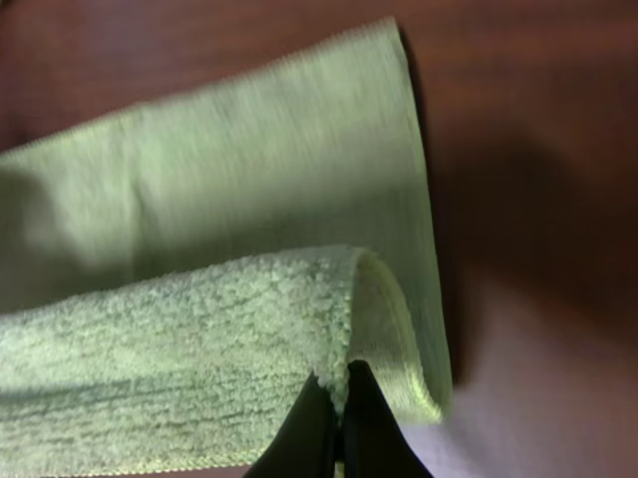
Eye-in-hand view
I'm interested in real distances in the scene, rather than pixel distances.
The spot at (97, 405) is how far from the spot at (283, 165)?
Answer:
12 centimeters.
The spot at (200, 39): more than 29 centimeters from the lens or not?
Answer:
No.
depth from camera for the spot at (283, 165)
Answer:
19 centimeters.
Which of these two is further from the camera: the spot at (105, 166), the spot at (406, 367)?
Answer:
The spot at (105, 166).
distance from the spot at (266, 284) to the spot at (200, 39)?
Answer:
16 centimeters.
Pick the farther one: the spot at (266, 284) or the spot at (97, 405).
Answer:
The spot at (97, 405).
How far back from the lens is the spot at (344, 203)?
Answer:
18 centimeters.
